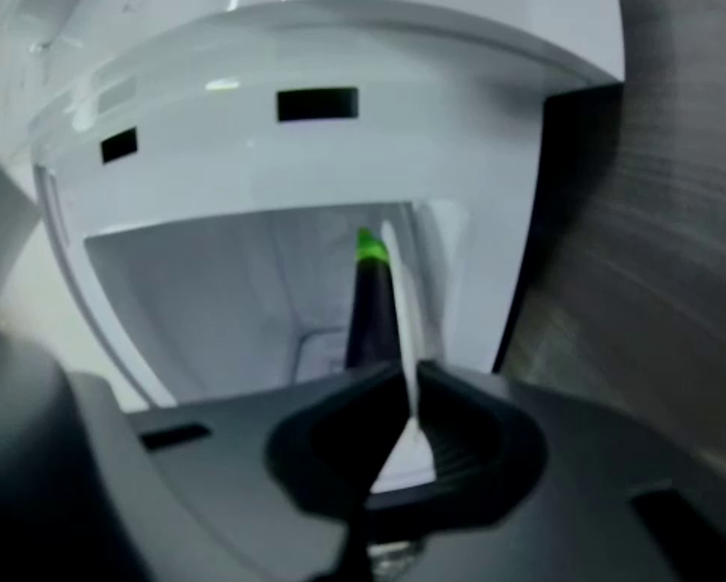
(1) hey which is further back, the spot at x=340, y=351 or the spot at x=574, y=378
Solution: the spot at x=340, y=351
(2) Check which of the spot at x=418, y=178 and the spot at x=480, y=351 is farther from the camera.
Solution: the spot at x=480, y=351
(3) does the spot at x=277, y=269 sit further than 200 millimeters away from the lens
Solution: yes
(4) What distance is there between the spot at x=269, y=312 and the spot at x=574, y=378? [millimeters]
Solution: 353 millimeters
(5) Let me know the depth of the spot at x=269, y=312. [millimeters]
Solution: 341 millimeters
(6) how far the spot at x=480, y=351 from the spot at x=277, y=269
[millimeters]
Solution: 317 millimeters
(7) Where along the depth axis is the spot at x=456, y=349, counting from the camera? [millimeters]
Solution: 118 millimeters
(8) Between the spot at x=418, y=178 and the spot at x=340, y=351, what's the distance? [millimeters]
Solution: 369 millimeters
